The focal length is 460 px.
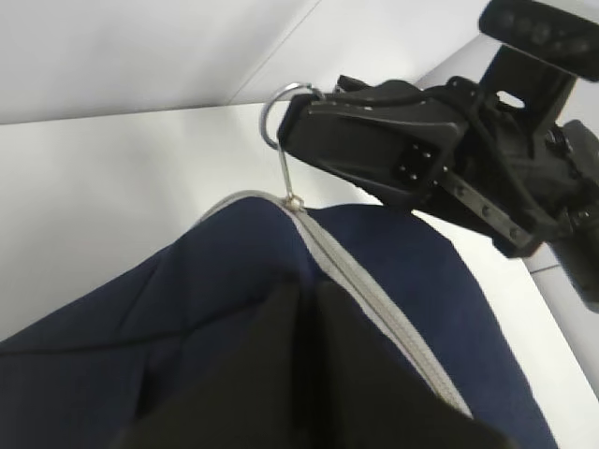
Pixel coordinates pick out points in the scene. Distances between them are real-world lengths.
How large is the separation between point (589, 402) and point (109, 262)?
0.655m

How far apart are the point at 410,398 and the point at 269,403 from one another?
0.067 feet

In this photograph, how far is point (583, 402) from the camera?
0.628 metres

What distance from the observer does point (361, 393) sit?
0.226 ft

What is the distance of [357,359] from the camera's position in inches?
3.16

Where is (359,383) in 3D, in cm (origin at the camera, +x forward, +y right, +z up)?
(7.2, 0.9, -2.7)

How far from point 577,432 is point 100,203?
2.044 ft

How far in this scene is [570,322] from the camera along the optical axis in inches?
25.98

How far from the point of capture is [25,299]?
299 mm

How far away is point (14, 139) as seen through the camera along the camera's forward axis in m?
0.343

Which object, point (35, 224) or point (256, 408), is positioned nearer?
point (256, 408)

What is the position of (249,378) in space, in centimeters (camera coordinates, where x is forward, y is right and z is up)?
(7.3, -0.8, -2.7)

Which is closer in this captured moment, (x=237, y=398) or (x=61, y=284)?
(x=237, y=398)

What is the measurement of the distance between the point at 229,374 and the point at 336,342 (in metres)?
0.022

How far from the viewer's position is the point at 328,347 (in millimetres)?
85

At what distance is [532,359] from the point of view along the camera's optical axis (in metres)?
0.588

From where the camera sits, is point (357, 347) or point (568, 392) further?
point (568, 392)

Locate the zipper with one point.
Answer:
(374, 290)
